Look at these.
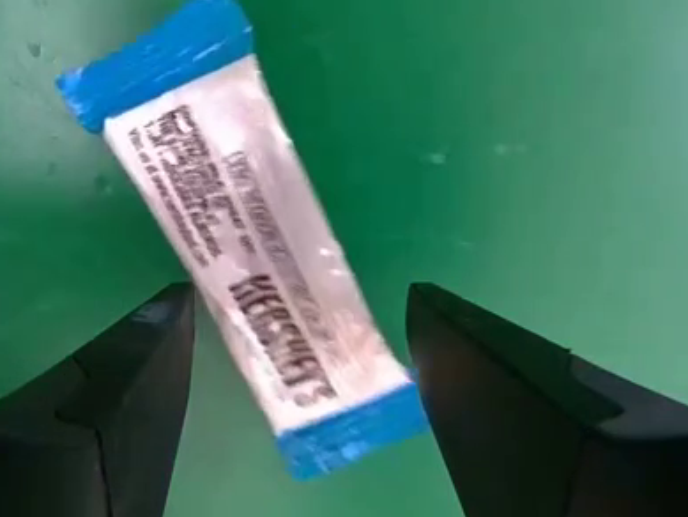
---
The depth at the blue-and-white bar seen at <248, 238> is 0.107 metres.
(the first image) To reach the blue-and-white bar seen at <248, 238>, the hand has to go left.
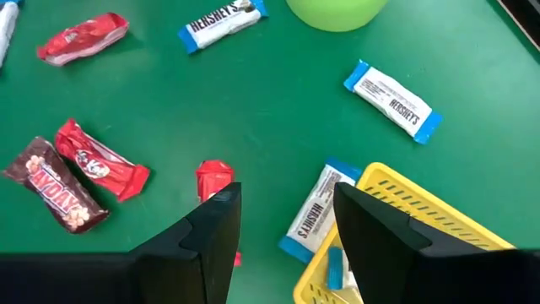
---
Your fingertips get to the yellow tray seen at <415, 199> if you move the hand 0.097 metres to the right, 0.048 metres down and 0.079 metres forward.
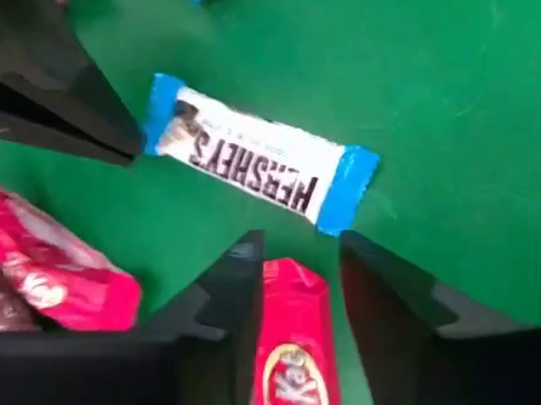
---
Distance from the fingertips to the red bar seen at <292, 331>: 0.042 metres.
